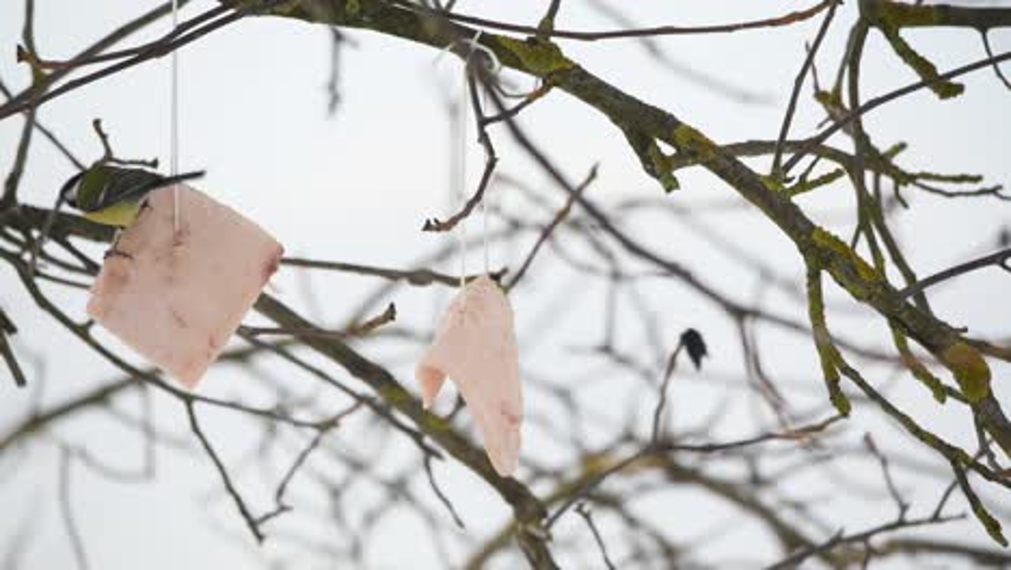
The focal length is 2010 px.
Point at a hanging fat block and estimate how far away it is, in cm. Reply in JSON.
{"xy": [182, 281], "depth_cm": 186.6}
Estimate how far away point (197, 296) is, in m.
1.872
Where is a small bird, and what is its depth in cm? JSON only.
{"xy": [115, 193], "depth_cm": 181.8}
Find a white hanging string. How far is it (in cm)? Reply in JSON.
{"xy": [463, 152], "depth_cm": 199.7}
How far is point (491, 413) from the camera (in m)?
1.892
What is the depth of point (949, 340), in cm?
190.5
